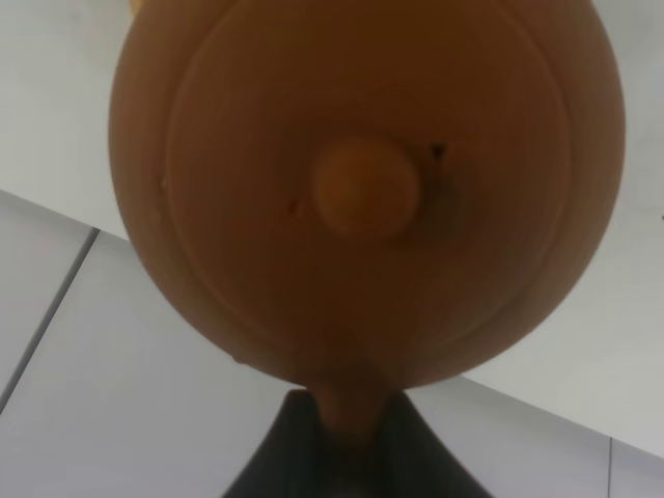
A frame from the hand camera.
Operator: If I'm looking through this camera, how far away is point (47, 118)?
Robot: 12.4in, roughly.
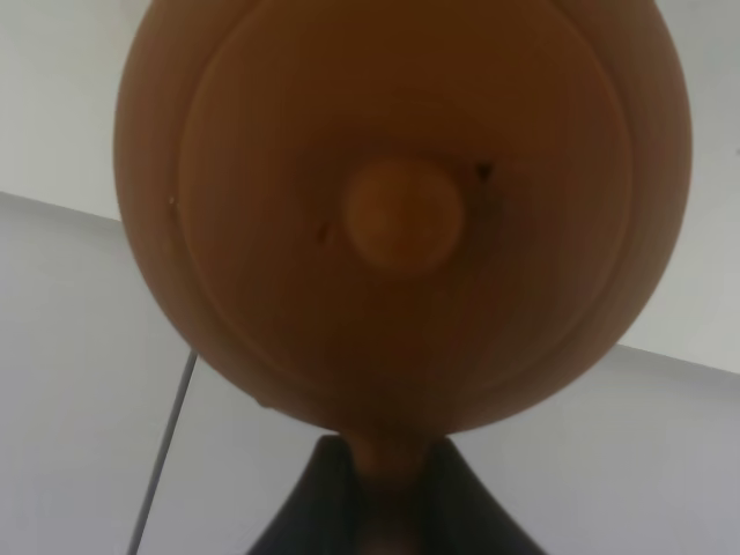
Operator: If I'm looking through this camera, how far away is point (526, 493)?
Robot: 17.7in, roughly.
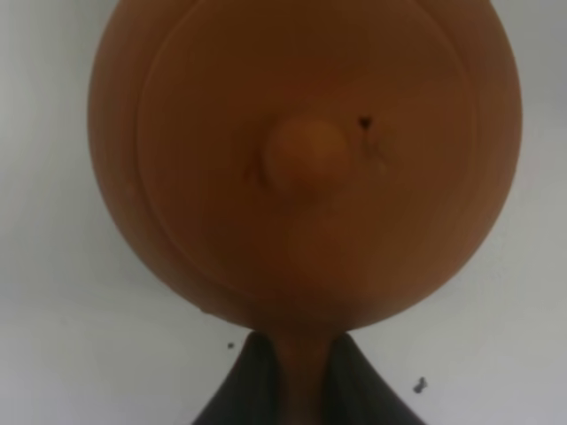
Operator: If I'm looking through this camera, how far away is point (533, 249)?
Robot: 6.6in, roughly.
